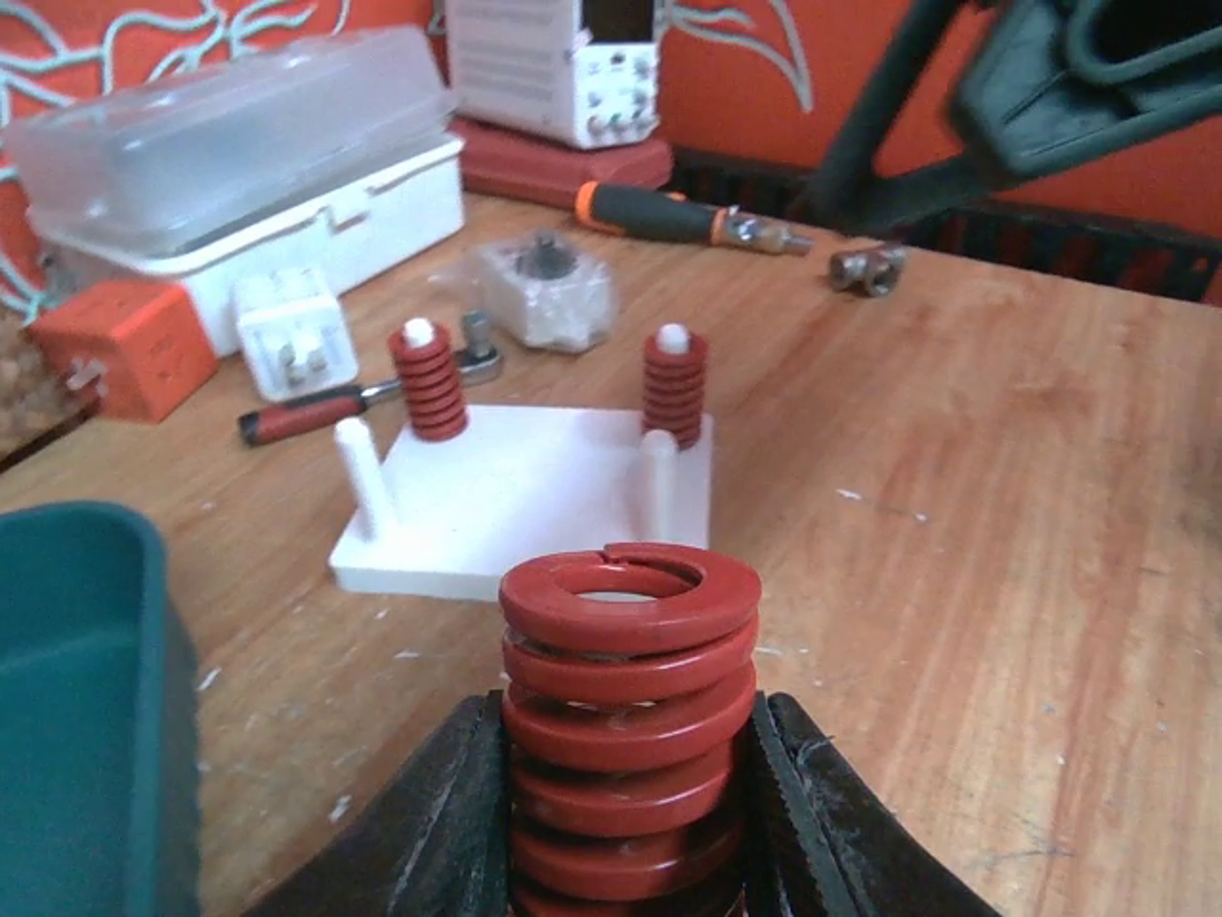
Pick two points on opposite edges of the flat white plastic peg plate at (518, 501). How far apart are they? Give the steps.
Real size ≈ 15.1 cm
Opposite edges: (356, 499), (711, 509)
Apparent size = √((711 − 356)² + (509 − 499)²) = 355 px
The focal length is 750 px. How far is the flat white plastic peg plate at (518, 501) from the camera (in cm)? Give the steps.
Distance from the camera = focal length × real size ÷ apparent size = 750 × 15.1 ÷ 355 = 31.9 cm
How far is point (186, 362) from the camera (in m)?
0.436
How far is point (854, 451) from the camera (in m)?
0.382
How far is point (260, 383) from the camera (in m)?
0.423
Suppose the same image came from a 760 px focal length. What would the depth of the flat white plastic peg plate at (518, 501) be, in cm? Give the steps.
Distance from the camera = focal length × real size ÷ apparent size = 760 × 15.1 ÷ 355 = 32.3 cm
